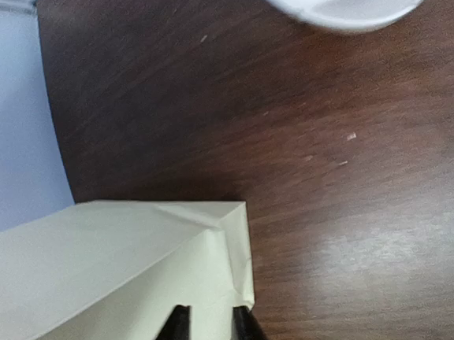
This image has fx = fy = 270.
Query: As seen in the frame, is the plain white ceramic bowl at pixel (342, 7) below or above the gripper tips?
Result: Above.
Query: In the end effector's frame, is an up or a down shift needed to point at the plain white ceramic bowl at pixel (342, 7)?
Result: Up.
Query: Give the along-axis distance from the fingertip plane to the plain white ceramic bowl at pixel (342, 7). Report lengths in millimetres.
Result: 123 mm.
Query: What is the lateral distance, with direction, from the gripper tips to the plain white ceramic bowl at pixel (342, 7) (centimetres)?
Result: 9.4 cm right.
